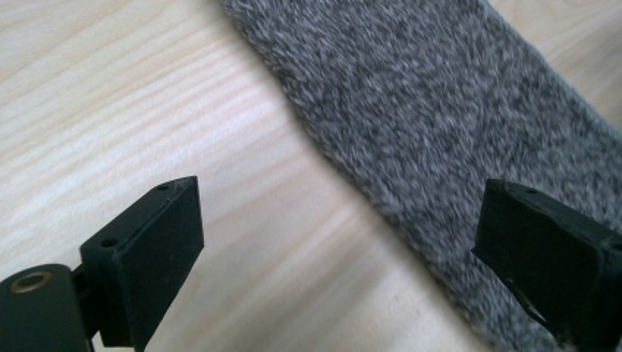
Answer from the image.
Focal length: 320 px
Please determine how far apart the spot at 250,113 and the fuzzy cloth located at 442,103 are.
The distance is about 9 cm.
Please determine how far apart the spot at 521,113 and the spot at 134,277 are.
The distance is about 18 cm.
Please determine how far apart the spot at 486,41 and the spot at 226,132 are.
The distance is about 15 cm.
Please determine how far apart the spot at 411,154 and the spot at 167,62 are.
The distance is about 12 cm.
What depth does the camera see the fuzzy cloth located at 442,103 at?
Close to 16 cm.
